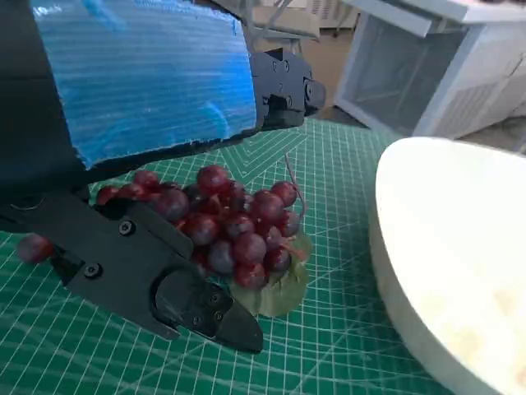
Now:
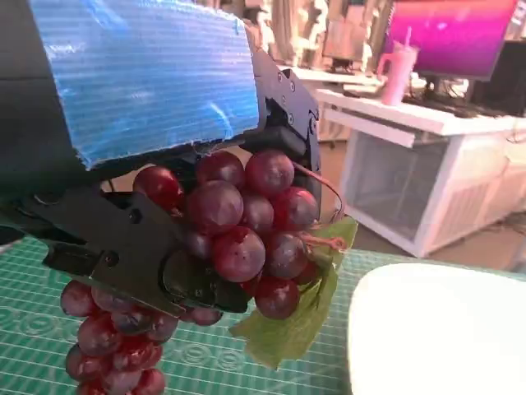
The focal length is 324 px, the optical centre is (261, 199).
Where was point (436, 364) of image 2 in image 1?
[439, 227]
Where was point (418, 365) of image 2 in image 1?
[424, 226]
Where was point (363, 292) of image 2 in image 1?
[387, 158]
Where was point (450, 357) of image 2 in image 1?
[451, 222]
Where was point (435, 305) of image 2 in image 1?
[444, 178]
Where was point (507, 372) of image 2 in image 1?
[497, 233]
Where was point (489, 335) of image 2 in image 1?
[487, 205]
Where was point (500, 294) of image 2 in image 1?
[507, 169]
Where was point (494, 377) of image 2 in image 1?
[485, 237]
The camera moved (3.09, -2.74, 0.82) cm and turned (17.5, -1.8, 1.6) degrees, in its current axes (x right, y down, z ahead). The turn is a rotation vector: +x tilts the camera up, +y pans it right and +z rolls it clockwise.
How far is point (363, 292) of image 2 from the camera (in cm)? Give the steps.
Same point in image 1: (387, 158)
Lens distortion: small
Corrected for the turn = (387, 158) rotated by (-17.5, 1.8, -1.6) degrees = (400, 254)
Shift in y = 254 − 292 = -38 px
Pixels from centre = 254 − 199 = 55 px
Depth = (focal length × move down − pixels from centre × move ahead) / shift = (324 × (-2.74) − 55 × 0.82) / (-38) = (-887.76 − 45.1) / (-38) = -932.86 / (-38) = 24.5 cm
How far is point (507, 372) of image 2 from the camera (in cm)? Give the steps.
Same point in image 1: (497, 233)
Lens distortion: small
Corrected for the turn = (497, 233) rotated by (-17.5, 1.8, -1.6) degrees = (536, 334)
Shift in y = 334 − 372 = -38 px
Pixels from centre = 334 − 199 = 135 px
Depth = (focal length × move down − pixels from centre × move ahead) / shift = (324 × (-2.74) − 135 × 0.82) / (-38) = (-887.76 − 110.7) / (-38) = -998.46 / (-38) = 26.3 cm
